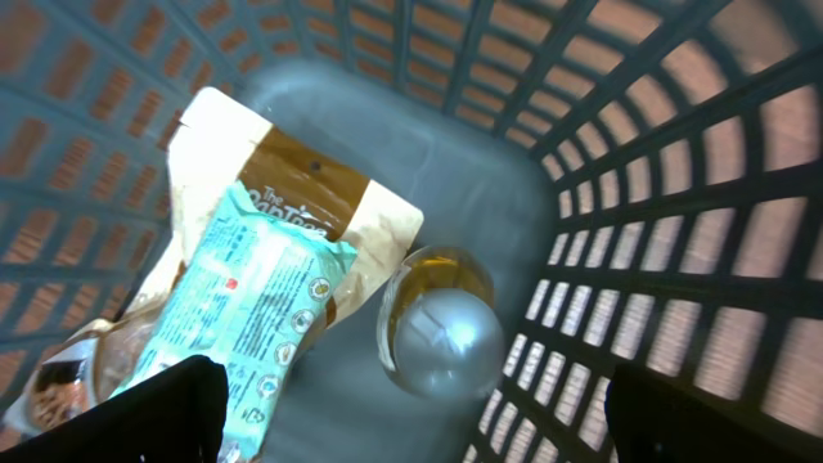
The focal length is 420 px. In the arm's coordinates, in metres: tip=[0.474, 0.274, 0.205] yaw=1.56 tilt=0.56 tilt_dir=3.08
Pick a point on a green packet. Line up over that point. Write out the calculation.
Green packet: pixel (266, 270)
Spot straight below the gripper: (406, 358)
Offset right in the picture ≈ -0.073 m
Offset up in the picture ≈ 0.026 m
Picture right, in the arm's axes = (cos(yaw), sin(yaw)) = (cos(1.56), sin(1.56)) = (0.011, 1.000)
Picture up, in the arm's axes = (-sin(yaw), cos(yaw)) = (-1.000, 0.011)
Move = offset right × picture right + offset up × picture up = -0.073 × (0.011, 1.000) + 0.026 × (-1.000, 0.011) = (-0.027, -0.073) m
Goal = tip + move = (0.474, 0.274) + (-0.027, -0.073) = (0.447, 0.201) m
Length of the move = √((-0.027)² + (-0.073)²) = 0.078 m
Lined up already (within 0.02 m)? 0.078 ≥ 0.02, so no
